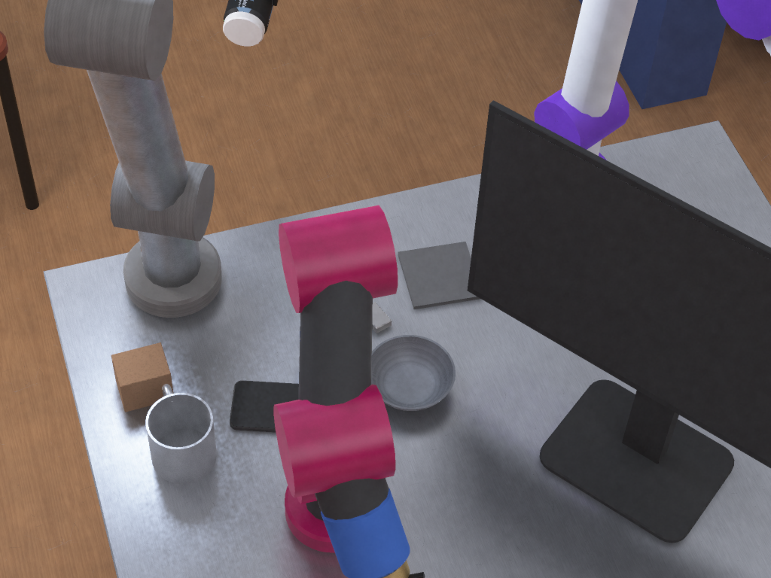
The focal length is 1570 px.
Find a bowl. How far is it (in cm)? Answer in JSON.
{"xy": [412, 372], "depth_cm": 214.6}
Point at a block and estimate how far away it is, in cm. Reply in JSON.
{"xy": [379, 319], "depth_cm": 218.8}
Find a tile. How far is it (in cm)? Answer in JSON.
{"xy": [437, 275], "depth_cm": 224.7}
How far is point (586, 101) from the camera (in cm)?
217.4
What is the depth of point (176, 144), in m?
1.946
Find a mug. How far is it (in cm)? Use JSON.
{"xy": [181, 437], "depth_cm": 207.1}
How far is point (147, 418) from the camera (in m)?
1.991
